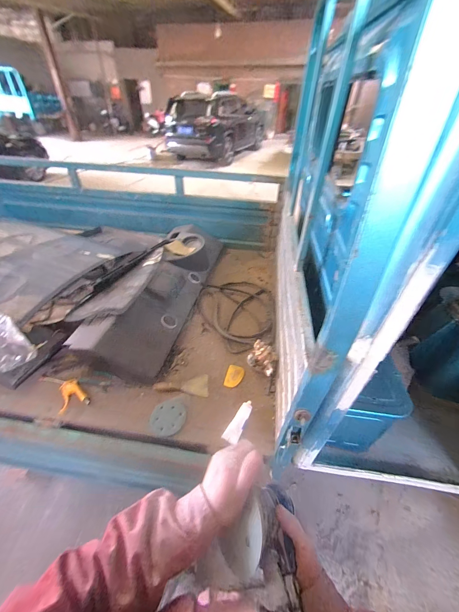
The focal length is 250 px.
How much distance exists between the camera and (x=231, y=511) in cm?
33.8

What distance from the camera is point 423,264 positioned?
0.395 m

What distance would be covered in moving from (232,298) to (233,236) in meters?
0.768

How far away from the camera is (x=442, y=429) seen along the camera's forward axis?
1.198 m

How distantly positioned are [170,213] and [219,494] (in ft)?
5.968

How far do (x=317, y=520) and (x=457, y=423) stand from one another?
81.2 centimetres

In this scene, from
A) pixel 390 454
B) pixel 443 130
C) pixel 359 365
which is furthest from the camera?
pixel 390 454

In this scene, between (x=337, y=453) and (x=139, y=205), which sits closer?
(x=337, y=453)

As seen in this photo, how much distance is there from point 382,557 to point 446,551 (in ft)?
0.960

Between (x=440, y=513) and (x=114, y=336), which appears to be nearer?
(x=114, y=336)

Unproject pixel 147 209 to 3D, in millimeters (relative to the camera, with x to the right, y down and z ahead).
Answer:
(-616, -723, 1859)

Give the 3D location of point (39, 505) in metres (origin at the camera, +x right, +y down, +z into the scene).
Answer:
(-0.989, 1.038, 1.285)

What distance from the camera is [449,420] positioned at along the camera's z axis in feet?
3.876

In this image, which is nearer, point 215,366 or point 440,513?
point 215,366

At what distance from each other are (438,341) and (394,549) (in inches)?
38.87

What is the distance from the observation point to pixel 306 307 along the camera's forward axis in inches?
26.76

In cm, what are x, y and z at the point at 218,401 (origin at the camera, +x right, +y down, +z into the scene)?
(-4.0, 35.1, 91.0)

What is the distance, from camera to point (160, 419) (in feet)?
2.800

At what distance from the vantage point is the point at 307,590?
0.337 m

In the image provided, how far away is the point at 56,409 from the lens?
34.56 inches

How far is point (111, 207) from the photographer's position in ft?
6.326

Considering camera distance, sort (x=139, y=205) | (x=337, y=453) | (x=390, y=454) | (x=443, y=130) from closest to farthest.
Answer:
(x=443, y=130), (x=337, y=453), (x=390, y=454), (x=139, y=205)

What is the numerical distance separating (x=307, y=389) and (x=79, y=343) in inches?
32.98
